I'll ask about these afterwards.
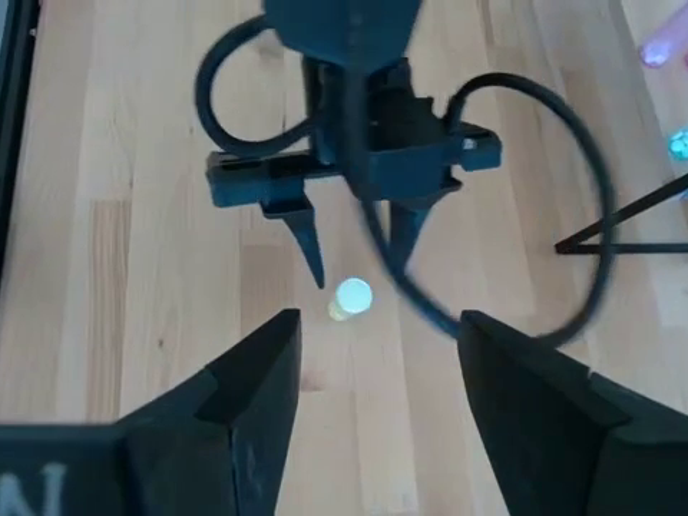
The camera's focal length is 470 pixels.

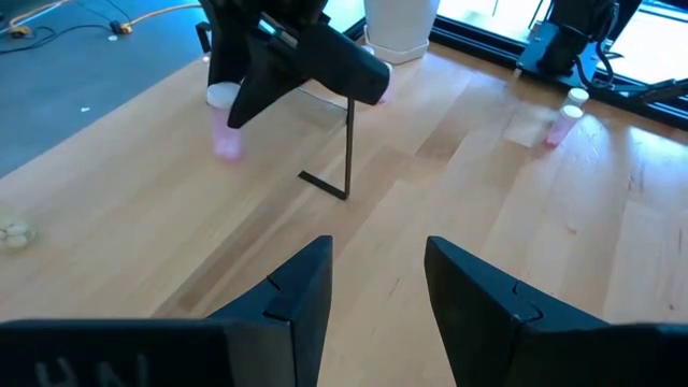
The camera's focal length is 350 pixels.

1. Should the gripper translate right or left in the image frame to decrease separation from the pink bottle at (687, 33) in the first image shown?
right
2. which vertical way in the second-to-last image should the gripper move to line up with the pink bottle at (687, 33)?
up
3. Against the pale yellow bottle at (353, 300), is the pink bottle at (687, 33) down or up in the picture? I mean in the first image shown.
up
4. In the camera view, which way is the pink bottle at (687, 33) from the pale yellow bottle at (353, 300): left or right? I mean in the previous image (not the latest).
right
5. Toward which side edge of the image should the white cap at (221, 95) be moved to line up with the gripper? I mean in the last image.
right
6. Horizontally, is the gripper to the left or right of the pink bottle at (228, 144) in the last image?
right
